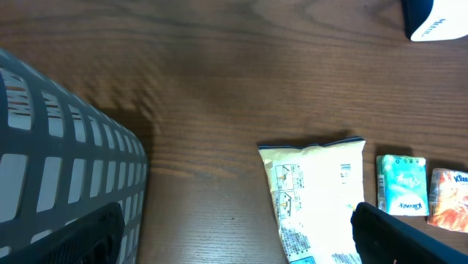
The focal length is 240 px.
quick check: the small pack at (449, 182) left or right of the tool tip
Return JSON.
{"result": "right"}
In a straight line, how far is the teal packet from the fingertips in centimeters? Return JSON.
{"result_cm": 28.8}
Given the gripper's current pointing direction, how far ahead of the fingertips is the small pack at (449, 182) in centimeters? Return JSON.
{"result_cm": 16.7}
